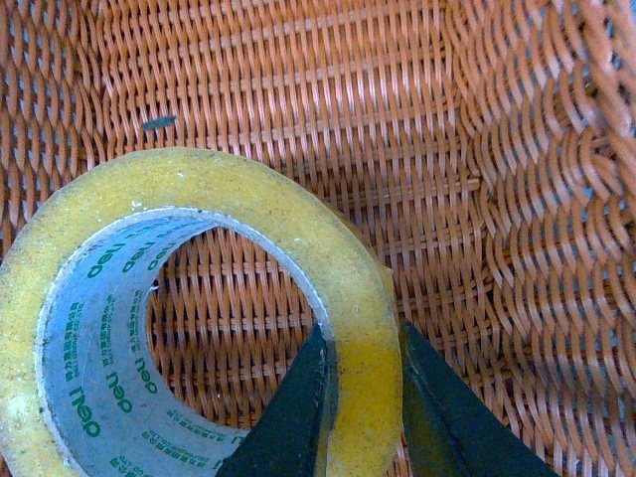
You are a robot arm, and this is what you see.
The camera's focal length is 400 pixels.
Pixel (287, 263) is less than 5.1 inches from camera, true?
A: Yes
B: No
A
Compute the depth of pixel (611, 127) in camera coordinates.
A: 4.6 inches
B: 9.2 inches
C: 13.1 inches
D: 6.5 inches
A
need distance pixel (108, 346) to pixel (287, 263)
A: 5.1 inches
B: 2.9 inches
B
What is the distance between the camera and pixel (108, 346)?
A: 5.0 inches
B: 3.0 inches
A
